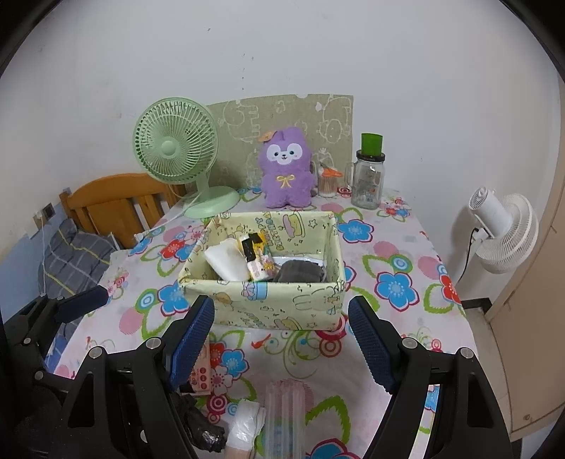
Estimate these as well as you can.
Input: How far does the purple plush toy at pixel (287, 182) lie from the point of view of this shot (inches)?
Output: Close to 20.4 in.
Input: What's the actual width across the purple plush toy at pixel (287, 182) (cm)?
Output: The purple plush toy at pixel (287, 182): about 12.0 cm.
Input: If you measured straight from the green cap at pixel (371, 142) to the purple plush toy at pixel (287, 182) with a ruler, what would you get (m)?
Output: ~0.226 m
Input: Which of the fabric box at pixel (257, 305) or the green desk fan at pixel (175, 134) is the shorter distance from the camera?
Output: The fabric box is closer.
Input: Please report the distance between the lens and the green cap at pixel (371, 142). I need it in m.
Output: I'd say 0.428 m.
